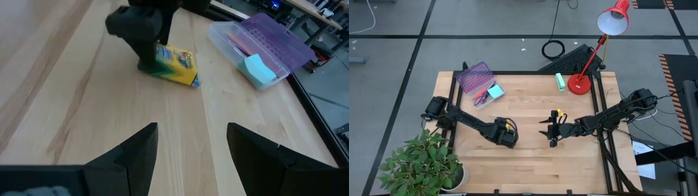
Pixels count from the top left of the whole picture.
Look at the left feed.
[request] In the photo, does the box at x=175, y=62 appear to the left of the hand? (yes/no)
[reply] yes
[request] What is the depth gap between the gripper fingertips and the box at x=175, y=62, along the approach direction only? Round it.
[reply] 20 centimeters
